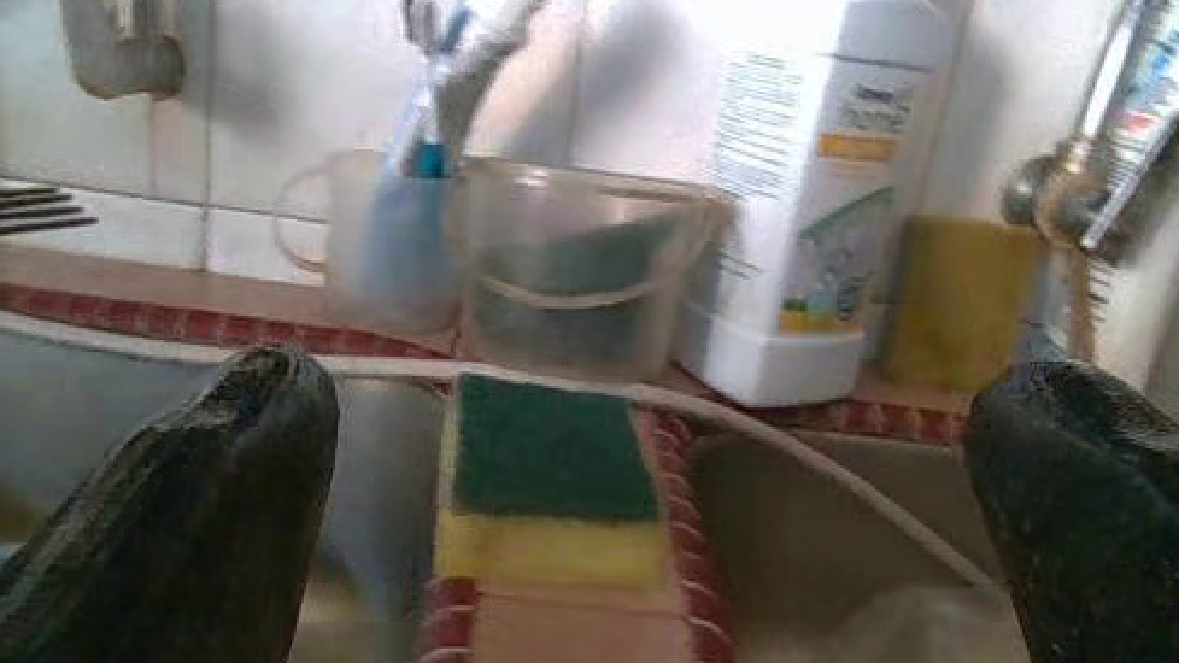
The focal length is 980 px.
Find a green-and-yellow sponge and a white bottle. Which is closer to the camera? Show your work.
Green-and-yellow sponge: at (541, 476), depth ≈ 31.0 cm
White bottle: at (820, 157), depth ≈ 41.4 cm
Depths: 31.0 < 41.4
Closer to the camera: green-and-yellow sponge
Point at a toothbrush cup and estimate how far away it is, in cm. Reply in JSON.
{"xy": [374, 232], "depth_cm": 46.2}
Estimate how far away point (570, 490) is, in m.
0.303
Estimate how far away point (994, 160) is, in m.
0.516
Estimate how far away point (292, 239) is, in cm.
52.7
